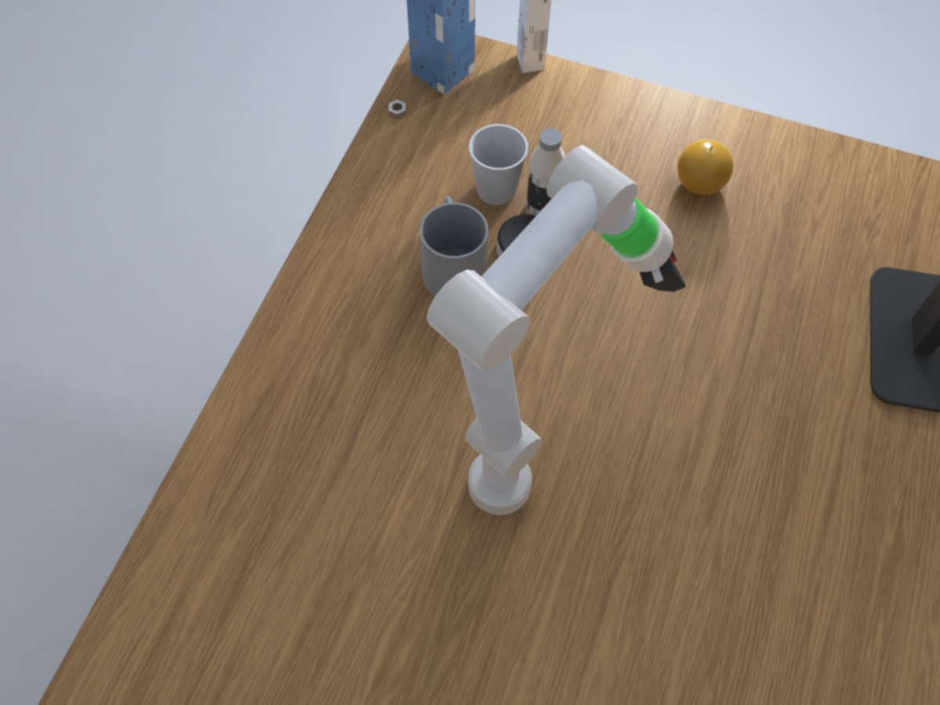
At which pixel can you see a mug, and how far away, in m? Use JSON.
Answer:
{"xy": [452, 239], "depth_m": 1.445}

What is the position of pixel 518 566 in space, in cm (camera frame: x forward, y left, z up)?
(124.1, -5.9, -26.3)

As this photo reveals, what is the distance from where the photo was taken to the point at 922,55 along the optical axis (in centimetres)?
253.4

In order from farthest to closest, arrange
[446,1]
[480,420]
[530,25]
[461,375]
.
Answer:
[530,25] > [446,1] > [461,375] > [480,420]

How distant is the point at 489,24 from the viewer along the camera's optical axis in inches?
101.46

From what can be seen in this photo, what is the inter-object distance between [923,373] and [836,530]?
10.51 inches

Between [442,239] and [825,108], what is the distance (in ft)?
4.646

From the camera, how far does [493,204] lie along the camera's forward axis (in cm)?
150.9

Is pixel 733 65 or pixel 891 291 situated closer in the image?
pixel 891 291

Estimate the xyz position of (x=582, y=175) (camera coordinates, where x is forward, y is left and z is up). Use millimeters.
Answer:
(963, -107, 168)

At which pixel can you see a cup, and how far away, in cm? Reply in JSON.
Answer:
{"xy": [497, 153], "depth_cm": 150.2}

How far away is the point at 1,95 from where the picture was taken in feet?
8.037

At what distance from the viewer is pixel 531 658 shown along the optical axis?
118.7cm

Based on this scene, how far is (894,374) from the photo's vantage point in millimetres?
1363

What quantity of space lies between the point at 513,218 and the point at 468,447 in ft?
1.151

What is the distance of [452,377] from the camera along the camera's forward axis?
136.9 centimetres

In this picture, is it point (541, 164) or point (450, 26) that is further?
point (450, 26)

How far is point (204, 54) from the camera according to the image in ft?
8.268

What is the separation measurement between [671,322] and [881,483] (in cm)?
34.4
